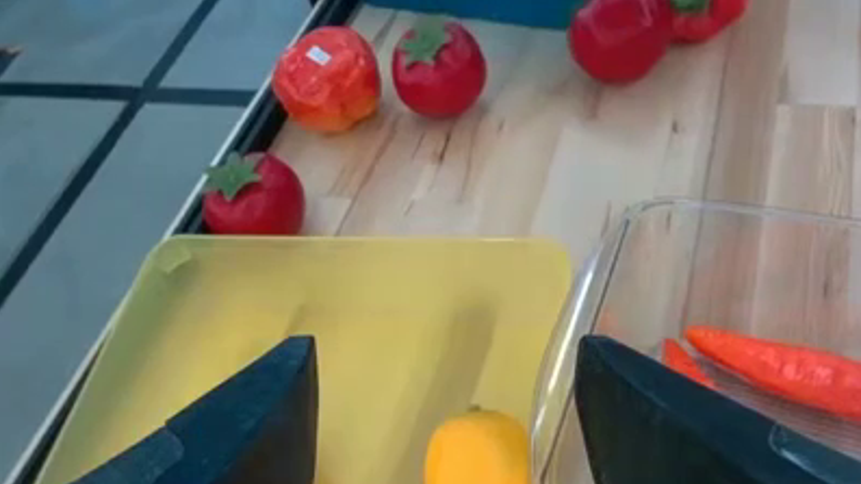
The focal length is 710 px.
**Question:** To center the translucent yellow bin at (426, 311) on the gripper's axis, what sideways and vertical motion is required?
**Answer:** Right 1.5 cm; down 12.5 cm

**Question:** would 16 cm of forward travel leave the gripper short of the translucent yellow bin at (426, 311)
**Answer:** Yes

